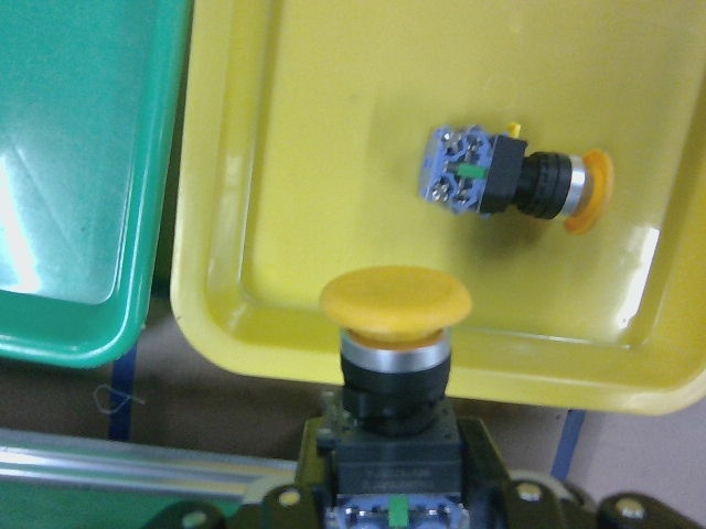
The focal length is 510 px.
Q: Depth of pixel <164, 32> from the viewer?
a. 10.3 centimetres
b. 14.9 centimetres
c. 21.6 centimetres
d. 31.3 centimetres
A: c
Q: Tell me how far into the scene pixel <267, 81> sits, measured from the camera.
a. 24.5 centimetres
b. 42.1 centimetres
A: a
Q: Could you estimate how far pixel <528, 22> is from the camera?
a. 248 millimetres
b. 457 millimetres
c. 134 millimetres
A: a
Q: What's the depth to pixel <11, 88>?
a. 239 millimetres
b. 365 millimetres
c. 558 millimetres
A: a
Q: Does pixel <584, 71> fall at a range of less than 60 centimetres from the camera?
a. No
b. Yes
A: b
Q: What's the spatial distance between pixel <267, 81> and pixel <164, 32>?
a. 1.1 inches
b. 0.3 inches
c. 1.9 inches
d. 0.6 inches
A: c
